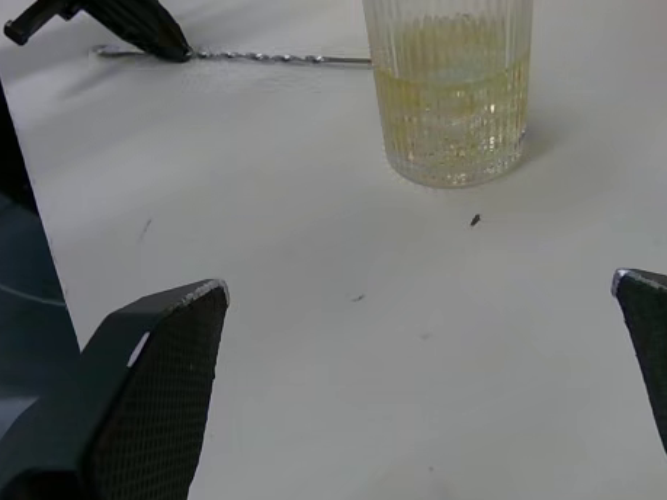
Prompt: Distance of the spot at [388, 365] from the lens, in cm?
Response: 19.8

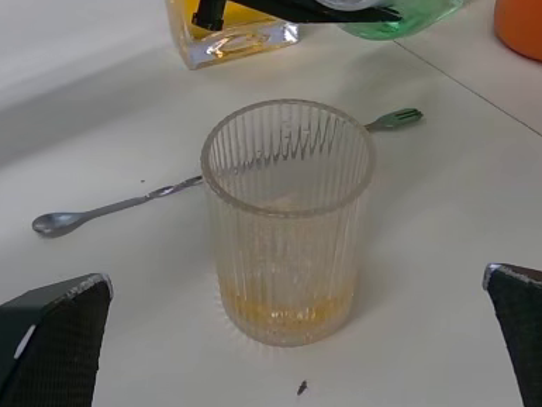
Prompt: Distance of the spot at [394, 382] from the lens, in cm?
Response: 25.0

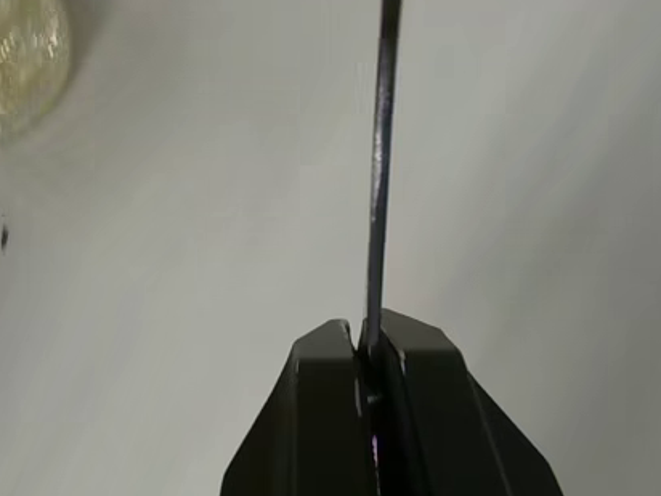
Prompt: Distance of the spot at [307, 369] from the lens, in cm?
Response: 7.4

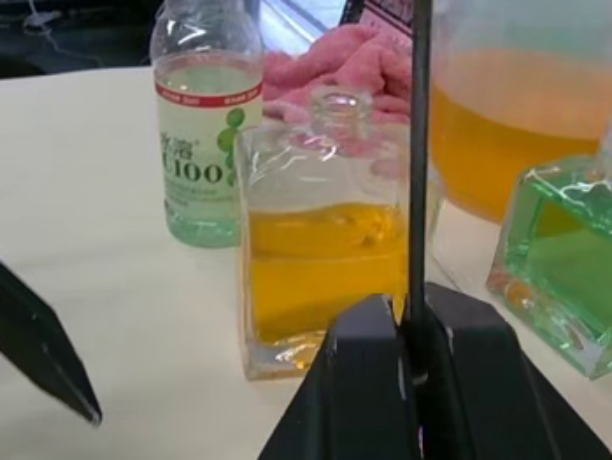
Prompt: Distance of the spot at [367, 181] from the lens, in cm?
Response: 31.5

